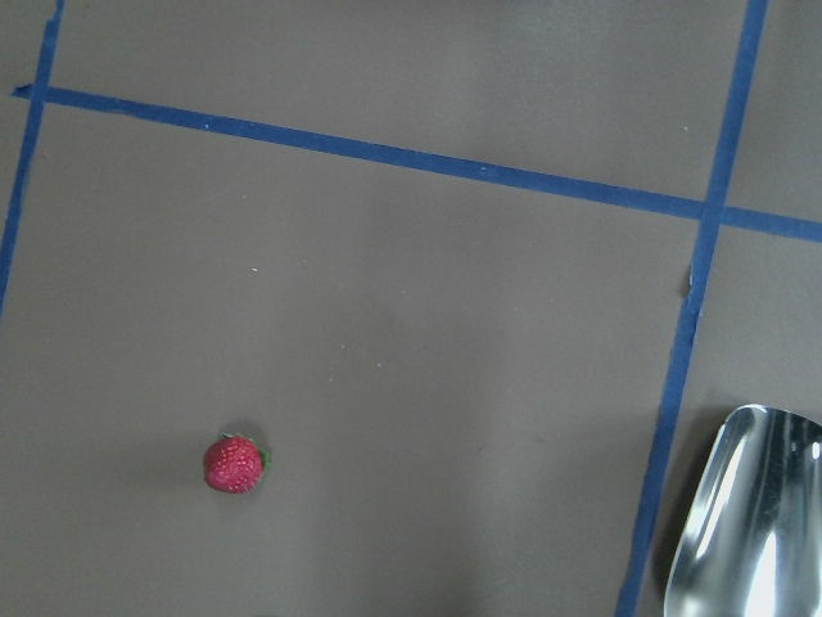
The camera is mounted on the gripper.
If you covered the right half of this photo with your hand, would most of the strawberry @ (235, 462) still be visible?
[A] no
[B] yes
-> B
Camera's view: is leftward or rightward the way to push the metal scoop @ (749, 553) so it ends up touching the strawberry @ (235, 462)?
[A] rightward
[B] leftward
-> B
